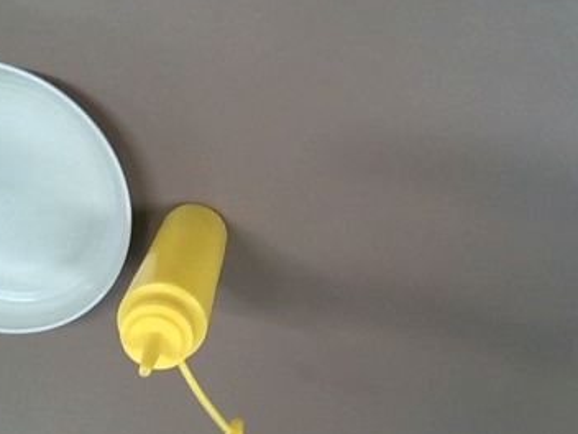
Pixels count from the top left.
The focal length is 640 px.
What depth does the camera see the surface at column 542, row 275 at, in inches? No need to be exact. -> 18 inches.
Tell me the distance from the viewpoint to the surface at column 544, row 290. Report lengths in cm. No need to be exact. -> 47 centimeters.
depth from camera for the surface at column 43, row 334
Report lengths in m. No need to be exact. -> 0.49 meters.
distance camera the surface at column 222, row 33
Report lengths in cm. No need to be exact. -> 41 centimeters.
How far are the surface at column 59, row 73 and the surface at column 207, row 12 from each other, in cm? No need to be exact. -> 11 centimeters.
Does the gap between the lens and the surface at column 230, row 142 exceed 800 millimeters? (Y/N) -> N.
